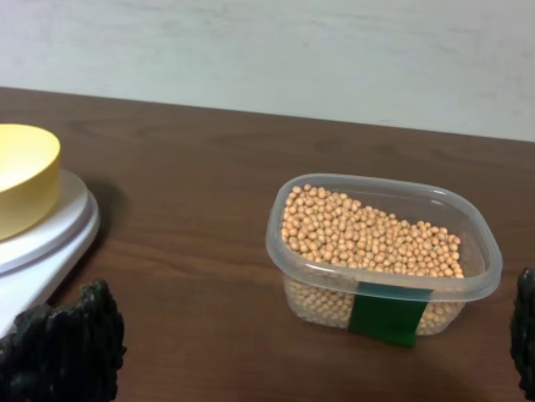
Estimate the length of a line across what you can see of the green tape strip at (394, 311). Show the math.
Physical size ≈ 4.5 cm
Opposite edges: (355, 302), (419, 318)
Apparent size = √((419 − 355)² + (318 − 302)²) = 66 px
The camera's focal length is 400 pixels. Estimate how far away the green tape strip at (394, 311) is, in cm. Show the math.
Depth = focal length × physical size / apparent size = 400 × 4.5 / 66 = 27.3 cm
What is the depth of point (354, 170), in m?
0.49
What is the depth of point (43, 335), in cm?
7.4
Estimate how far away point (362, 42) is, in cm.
56.5
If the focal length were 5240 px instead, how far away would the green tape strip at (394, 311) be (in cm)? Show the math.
Depth = focal length × physical size / apparent size = 5240 × 4.5 / 66 = 357.3 cm
